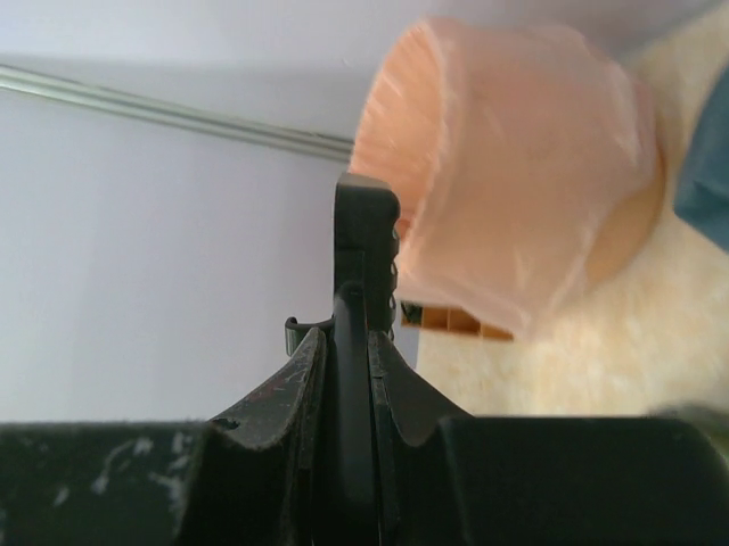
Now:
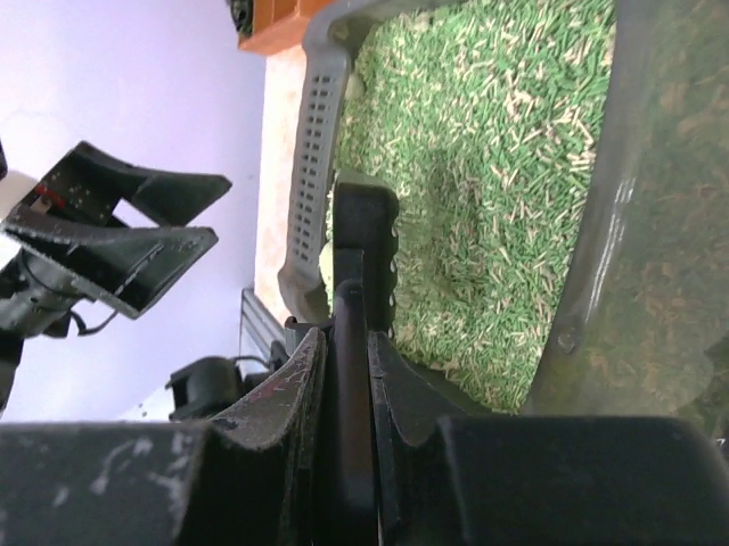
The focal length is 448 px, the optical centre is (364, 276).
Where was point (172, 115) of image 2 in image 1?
hidden
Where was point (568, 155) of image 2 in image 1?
out of view
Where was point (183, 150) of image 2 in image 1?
hidden
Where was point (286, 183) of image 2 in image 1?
hidden
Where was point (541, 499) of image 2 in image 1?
on the gripper
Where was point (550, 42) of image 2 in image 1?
out of view
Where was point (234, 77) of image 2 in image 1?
hidden
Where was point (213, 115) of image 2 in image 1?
hidden
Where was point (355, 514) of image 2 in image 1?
on the gripper
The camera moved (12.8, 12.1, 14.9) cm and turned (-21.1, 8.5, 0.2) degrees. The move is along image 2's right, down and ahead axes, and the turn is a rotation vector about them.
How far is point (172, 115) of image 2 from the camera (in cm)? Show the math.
Same point in image 1: hidden, so can't triangulate
Depth ~ 70.3 cm
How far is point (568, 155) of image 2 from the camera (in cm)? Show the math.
Same point in image 1: out of view, so can't triangulate
Depth ~ 19.7 cm
